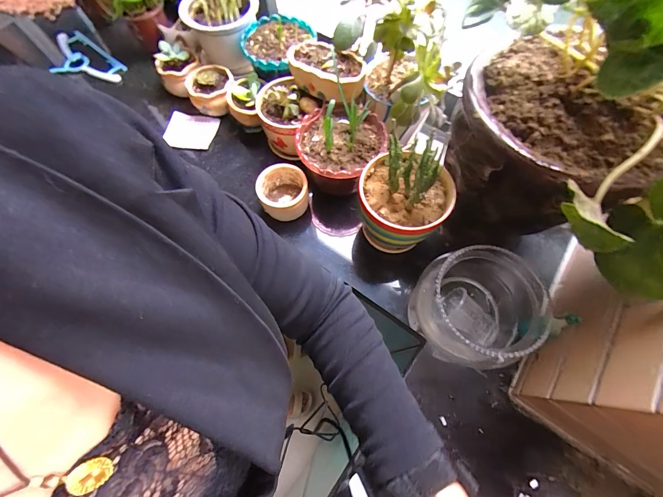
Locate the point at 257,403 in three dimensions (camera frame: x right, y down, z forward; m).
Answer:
(-0.053, 0.111, 0.210)

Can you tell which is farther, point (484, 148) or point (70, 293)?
point (484, 148)

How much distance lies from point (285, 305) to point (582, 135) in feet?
1.132

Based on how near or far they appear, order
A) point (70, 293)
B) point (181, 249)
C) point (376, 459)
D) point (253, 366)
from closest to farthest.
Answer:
point (70, 293), point (181, 249), point (253, 366), point (376, 459)

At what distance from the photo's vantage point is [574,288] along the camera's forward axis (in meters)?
0.464

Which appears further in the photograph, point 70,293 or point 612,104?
point 612,104

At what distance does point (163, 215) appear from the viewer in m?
0.159

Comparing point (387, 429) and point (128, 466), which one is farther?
point (387, 429)

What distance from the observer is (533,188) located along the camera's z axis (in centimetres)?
31.8

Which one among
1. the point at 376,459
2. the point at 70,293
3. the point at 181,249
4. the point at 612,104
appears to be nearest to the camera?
the point at 70,293

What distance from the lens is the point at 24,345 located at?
122mm

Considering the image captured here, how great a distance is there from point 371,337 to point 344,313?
3.6cm

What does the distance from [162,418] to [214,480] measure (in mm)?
64

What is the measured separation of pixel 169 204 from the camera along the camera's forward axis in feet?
0.532

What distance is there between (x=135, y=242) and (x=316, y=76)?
1.449 ft

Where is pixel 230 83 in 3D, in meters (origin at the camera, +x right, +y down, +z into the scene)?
(-0.208, -0.341, 0.603)

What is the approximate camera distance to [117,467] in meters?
0.165

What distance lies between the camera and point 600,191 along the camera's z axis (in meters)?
0.259

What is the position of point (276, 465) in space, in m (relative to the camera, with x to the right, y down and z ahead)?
(-0.041, 0.163, 0.219)

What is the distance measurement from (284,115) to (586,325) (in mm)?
567

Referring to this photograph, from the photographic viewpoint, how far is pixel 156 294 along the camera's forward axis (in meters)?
0.157

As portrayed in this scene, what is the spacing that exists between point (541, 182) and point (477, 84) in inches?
5.52

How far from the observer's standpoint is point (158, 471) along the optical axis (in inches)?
6.85
